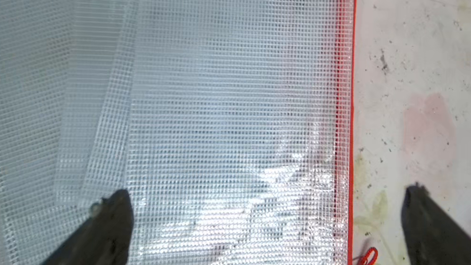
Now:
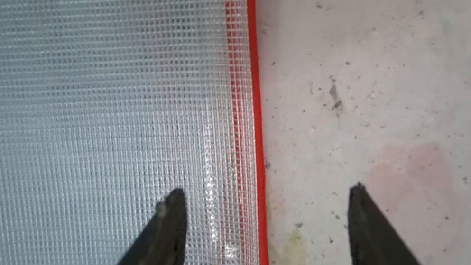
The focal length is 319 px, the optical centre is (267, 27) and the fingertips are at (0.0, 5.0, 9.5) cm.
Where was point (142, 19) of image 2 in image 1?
[286, 1]
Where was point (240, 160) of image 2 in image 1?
[334, 99]
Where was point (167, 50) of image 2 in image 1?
[300, 21]
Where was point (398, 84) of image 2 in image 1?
[417, 56]
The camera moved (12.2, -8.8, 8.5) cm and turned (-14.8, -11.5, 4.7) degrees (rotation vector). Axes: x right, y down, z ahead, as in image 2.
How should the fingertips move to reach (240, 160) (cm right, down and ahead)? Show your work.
Same point in image 1: (334, 99)
Lens distortion: small
Without the rotation = (334, 99) rotated by (14.8, 11.5, -4.7) degrees = (405, 8)
Disparity in x = 405 - 240 = 165 px
Pixels from centre = 405 - 267 = 138 px
Depth = (focal length · move right - pixels from centre · move ahead) / disparity = (319 · 12.2 - 138 · 8.5) / 165 = (3891.8 - 1173) / 165 = 2718.8 / 165 = 16.5 cm
Right of the camera ≈ -1.4 cm
Down from the camera ≈ 6.5 cm
Offset = (right, down, depth) - fingertips = (-1.4, 6.5, 16.5) - (0.0, 5.0, 9.5) = (-1.4, 1.5, 7.0) cm
If I closed now, would that point be between the fingertips? no
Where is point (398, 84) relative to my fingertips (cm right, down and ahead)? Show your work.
Same point in image 1: (417, 56)
Lens distortion: small
Without the rotation = (417, 56) rotated by (14.8, 11.5, -4.7) degrees = (507, -46)
Disparity in y = -46 - 84 = -130 px
Pixels from centre = -46 - 27 = -73 px
Depth = (focal length · move down - pixels from centre · move ahead) / disparity = (319 · (-8.8) - (-73) · 8.5) / (-130) = (-2807.2 - (-620.5)) / (-130) = -2186.7 / (-130) = 16.8 cm
Right of the camera ≈ 6.9 cm
Down from the camera ≈ 2.8 cm
Offset = (right, down, depth) - fingertips = (6.9, 2.8, 16.8) - (0.0, 5.0, 9.5) = (6.9, -2.2, 7.3) cm
If I closed now, would that point be between the fingertips? no
